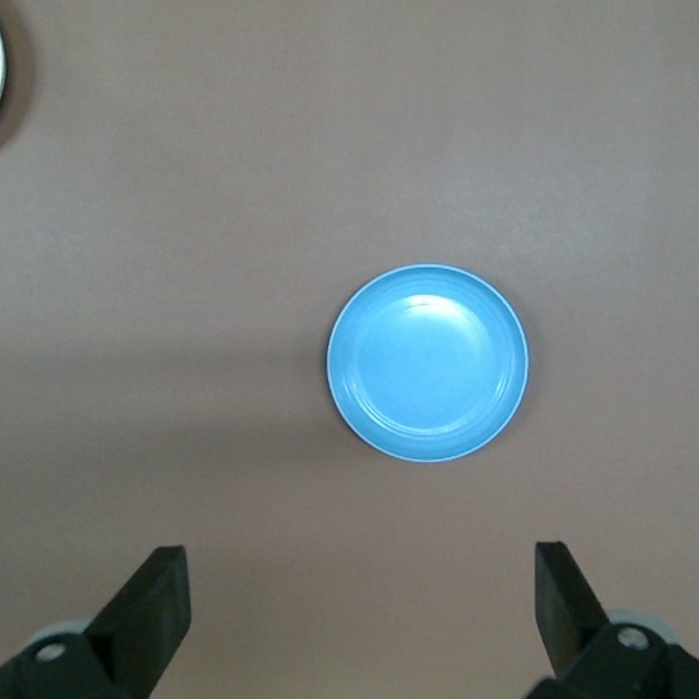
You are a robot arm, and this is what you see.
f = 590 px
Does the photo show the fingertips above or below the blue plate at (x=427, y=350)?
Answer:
below
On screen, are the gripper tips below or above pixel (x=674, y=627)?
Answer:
above
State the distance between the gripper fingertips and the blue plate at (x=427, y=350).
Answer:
43.5 cm
